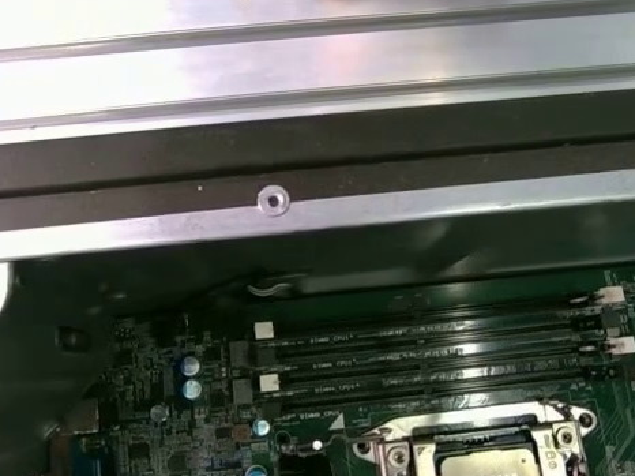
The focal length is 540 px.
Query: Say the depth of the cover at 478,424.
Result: 22.3 cm
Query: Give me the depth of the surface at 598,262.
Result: 24.2 cm
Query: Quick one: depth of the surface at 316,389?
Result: 22.1 cm
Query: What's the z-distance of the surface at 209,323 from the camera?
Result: 22.5 cm
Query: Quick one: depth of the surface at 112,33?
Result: 27.5 cm
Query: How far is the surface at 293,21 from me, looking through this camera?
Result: 28.7 cm
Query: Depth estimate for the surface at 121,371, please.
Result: 21.7 cm
